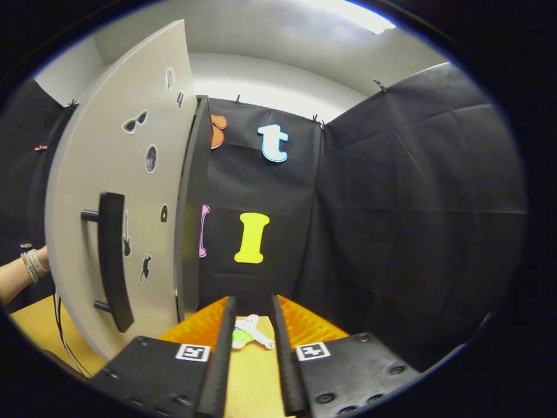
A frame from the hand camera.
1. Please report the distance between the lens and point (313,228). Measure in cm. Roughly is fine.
107 centimeters
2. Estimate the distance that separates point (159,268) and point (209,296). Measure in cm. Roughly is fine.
79 centimeters
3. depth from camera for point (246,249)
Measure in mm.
983 millimeters
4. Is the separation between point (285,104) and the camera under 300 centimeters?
yep
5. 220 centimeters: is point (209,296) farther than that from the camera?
nope
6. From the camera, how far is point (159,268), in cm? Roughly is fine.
28 centimeters
